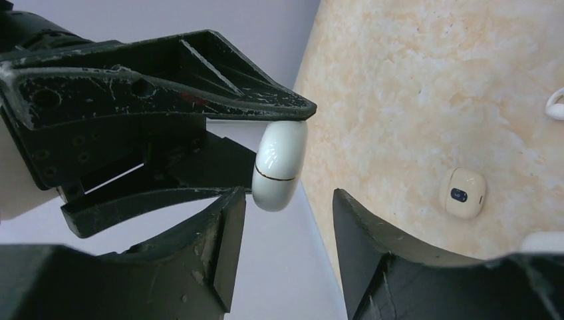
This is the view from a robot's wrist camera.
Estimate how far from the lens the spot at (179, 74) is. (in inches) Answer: 6.0 inches
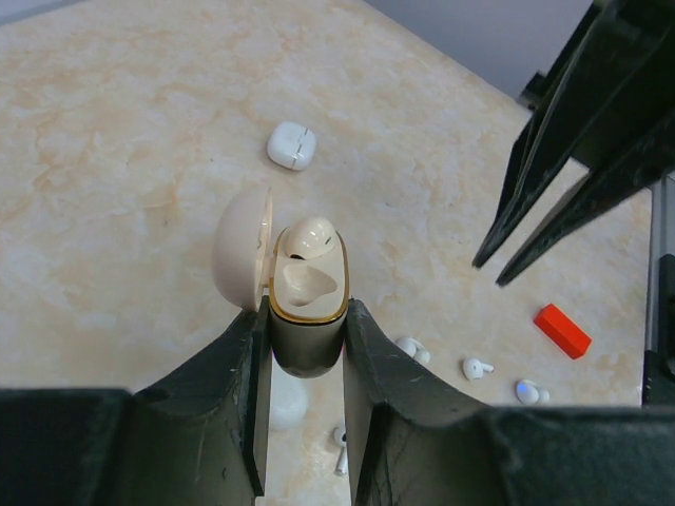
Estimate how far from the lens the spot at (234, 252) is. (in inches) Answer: 4.9 inches
